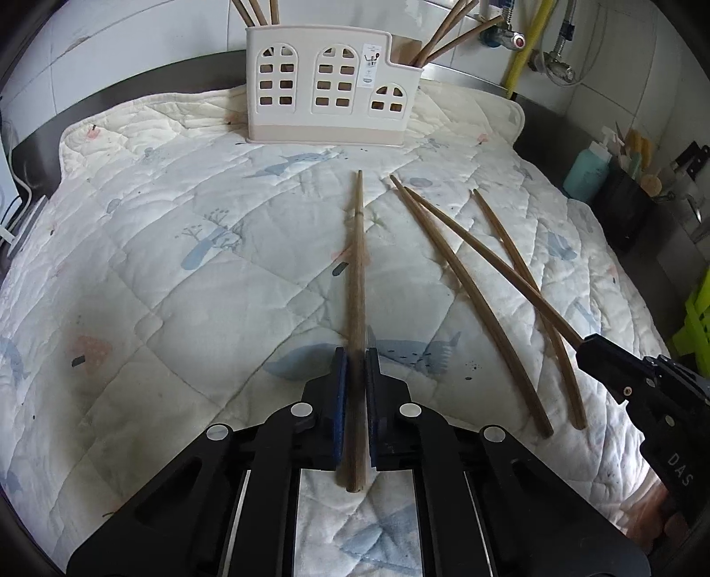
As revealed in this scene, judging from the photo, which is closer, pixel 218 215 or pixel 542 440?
pixel 542 440

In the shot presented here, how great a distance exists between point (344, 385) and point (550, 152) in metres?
0.638

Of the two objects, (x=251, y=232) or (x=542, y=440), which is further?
(x=251, y=232)

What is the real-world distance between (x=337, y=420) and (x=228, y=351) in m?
0.074

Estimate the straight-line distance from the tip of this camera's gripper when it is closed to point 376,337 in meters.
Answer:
0.016

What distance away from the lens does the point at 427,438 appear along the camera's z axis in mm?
66

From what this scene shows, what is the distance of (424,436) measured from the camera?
2.63 inches

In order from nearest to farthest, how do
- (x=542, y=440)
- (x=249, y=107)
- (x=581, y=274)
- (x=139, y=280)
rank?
(x=542, y=440) → (x=139, y=280) → (x=581, y=274) → (x=249, y=107)

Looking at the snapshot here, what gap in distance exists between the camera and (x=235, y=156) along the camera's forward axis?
0.796 feet

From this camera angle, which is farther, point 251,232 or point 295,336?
point 251,232

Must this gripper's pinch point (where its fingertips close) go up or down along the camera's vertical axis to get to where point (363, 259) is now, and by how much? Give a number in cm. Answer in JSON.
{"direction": "up", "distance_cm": 5.2}

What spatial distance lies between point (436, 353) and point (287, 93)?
0.919ft

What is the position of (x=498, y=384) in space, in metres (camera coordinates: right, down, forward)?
(0.078, 0.054, 0.129)

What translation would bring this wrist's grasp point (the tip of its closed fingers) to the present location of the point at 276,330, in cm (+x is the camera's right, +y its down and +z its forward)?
(-4.1, -1.3, 0.4)

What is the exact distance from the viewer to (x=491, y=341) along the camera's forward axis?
14.6 centimetres

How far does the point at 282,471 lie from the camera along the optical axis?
5.4 centimetres

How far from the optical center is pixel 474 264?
18.6 cm

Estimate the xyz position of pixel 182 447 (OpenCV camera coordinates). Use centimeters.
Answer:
(-7.9, 7.2, 8.8)

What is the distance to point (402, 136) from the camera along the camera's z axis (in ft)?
0.968

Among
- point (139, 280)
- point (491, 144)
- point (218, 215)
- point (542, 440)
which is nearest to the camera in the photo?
point (542, 440)

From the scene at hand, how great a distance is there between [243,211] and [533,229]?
0.270 meters

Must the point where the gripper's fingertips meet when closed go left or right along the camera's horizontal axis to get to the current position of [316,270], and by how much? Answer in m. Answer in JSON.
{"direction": "left", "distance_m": 0.024}

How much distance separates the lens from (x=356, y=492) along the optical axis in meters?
0.091

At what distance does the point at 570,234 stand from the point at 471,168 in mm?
148

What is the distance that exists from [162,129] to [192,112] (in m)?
0.054

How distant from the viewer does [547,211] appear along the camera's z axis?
26.8cm

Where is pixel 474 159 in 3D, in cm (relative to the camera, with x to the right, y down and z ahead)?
(16.1, -17.5, 32.4)
